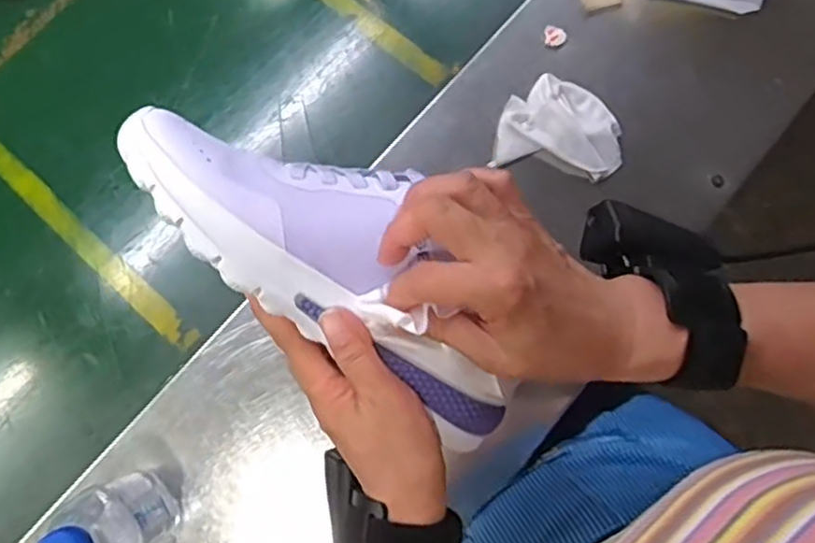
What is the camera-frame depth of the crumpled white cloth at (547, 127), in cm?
64.9
